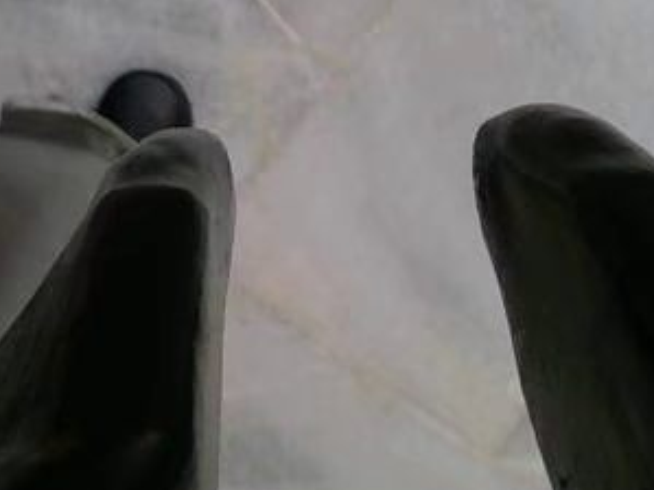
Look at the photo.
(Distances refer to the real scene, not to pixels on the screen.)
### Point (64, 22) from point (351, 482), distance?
Close to 40.1 centimeters.

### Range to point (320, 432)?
It's roughly 68.7 centimeters from the lens.

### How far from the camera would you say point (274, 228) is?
Around 63.7 centimeters.

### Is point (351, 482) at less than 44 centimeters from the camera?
no

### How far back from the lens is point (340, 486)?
About 70.2 centimeters from the camera.

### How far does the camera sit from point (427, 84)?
62.4 centimeters.

